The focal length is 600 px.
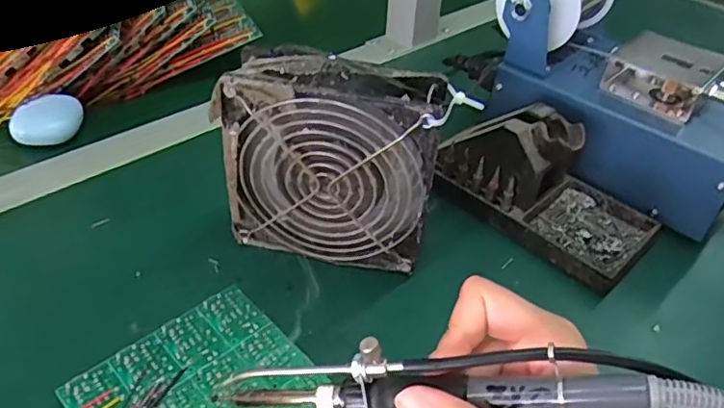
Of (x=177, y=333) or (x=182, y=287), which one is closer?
(x=177, y=333)

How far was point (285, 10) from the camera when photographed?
3.312 feet

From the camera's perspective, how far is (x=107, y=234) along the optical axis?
392 millimetres

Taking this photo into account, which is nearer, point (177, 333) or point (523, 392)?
point (523, 392)

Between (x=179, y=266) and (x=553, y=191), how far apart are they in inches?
10.15

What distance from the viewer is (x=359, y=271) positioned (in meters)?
0.375

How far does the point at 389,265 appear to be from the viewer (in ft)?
1.221

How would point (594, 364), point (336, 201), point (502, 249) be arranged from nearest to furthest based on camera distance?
point (594, 364) < point (336, 201) < point (502, 249)

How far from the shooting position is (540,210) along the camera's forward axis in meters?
0.411

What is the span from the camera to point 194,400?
0.286 m

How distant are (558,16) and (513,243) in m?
0.169

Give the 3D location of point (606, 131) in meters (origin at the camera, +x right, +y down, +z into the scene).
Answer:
(0.169, -0.050, 0.412)

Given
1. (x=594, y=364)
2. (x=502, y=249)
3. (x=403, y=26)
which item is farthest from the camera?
(x=403, y=26)

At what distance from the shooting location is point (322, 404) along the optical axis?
0.823ft

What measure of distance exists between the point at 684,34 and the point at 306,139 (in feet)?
2.088

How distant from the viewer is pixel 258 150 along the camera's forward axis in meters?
0.334

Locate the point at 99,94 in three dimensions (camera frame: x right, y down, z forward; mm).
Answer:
(-226, -94, 514)

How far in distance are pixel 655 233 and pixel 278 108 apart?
0.861 ft

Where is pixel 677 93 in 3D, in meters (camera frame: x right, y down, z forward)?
(0.224, -0.078, 0.423)

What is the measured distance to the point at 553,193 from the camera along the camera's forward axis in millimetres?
422

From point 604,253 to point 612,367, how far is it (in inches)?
7.45

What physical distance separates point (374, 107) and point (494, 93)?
194 mm

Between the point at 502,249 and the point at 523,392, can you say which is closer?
the point at 523,392
